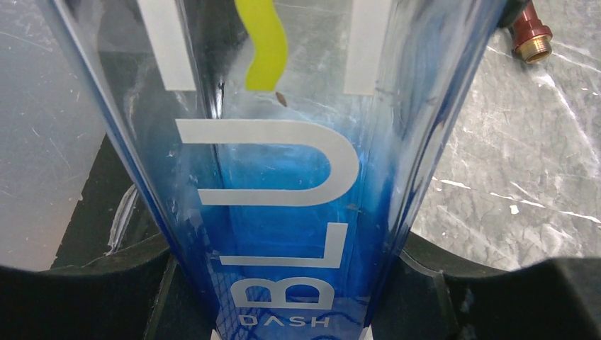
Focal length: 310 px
Input: Estimate the camera's range to the point at (299, 265).
Output: 3 inches
Input: Estimate the camera's range to the point at (353, 255).
Output: 3 inches
Input: Estimate the camera's range to the point at (21, 161).
Output: 12 inches
Input: Estimate the camera's range to the point at (397, 297).
Output: 3 inches
Input: Estimate the camera's range to the point at (290, 302).
Output: 3 inches
Input: Estimate the camera's range to the point at (557, 32).
Output: 11 inches
